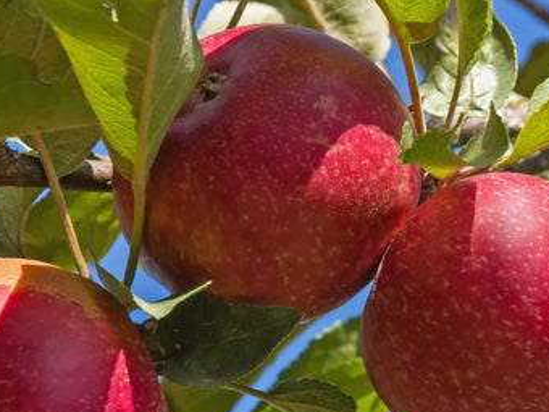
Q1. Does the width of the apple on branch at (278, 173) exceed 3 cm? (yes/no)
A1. Yes.

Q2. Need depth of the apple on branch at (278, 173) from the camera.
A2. Around 45.2 cm.

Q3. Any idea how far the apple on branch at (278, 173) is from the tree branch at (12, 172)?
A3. My estimate is 7.2 cm.

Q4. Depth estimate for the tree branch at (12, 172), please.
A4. 47.5 cm or so.

